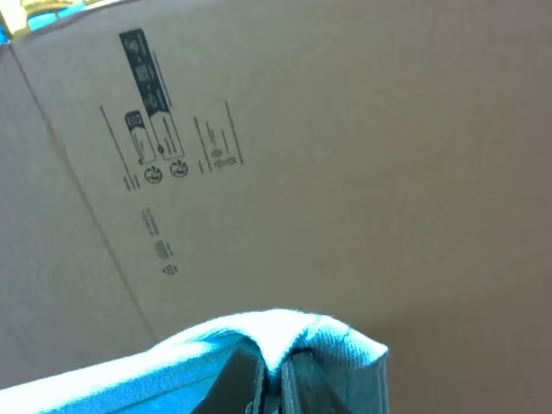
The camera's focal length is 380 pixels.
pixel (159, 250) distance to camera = 372mm
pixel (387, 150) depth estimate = 340mm
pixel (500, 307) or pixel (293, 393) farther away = pixel (500, 307)
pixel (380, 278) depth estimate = 402mm
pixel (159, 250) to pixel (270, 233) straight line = 111mm
